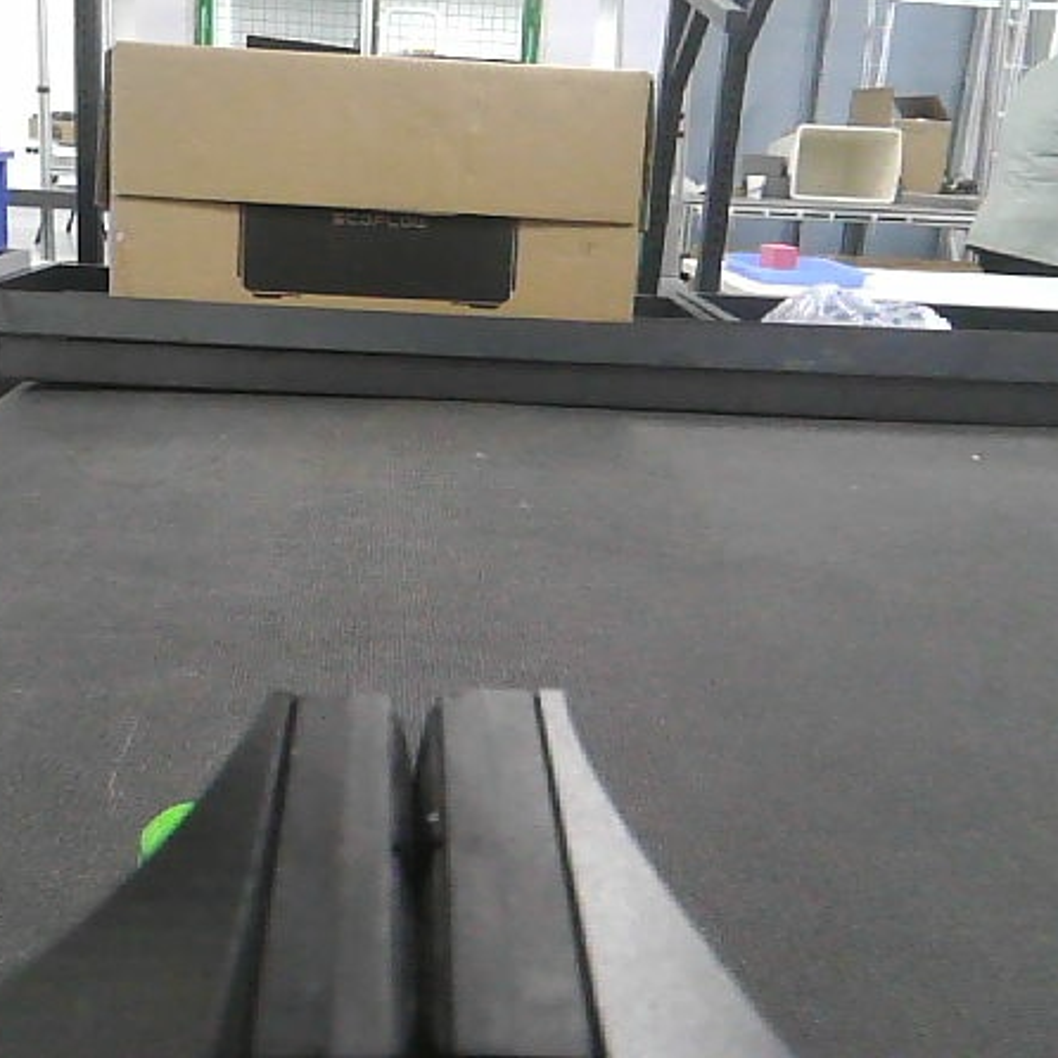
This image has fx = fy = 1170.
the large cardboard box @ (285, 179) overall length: 446 millimetres
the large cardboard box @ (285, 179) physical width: 210 millimetres
